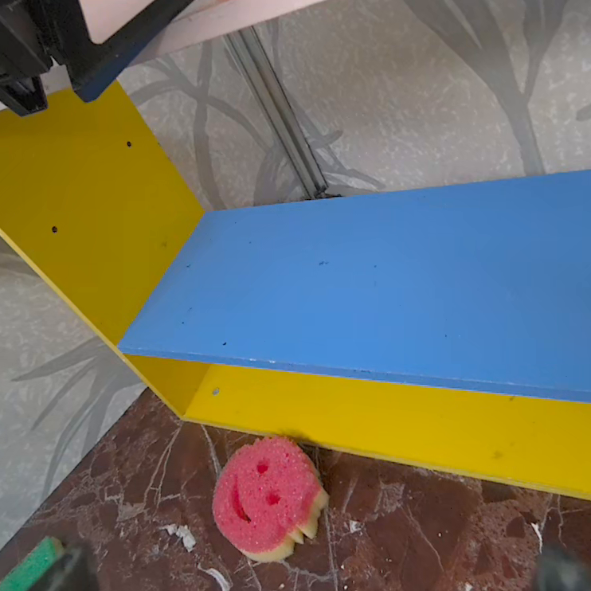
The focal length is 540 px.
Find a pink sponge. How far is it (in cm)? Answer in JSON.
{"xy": [272, 499], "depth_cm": 50.2}
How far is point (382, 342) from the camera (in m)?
0.42
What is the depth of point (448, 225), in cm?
47.5
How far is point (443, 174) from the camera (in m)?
0.72
